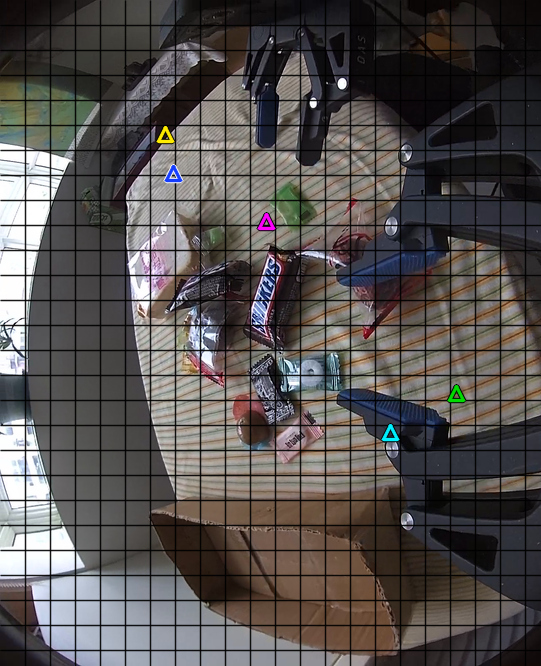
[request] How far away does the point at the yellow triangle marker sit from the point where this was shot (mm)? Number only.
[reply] 575
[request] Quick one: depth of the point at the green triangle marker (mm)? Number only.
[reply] 118
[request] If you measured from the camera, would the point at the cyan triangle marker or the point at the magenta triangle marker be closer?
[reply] point at the cyan triangle marker
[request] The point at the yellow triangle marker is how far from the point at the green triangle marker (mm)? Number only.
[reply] 948
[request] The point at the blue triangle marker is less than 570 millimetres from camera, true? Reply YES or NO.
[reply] YES
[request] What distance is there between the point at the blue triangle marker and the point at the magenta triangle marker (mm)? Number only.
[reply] 237
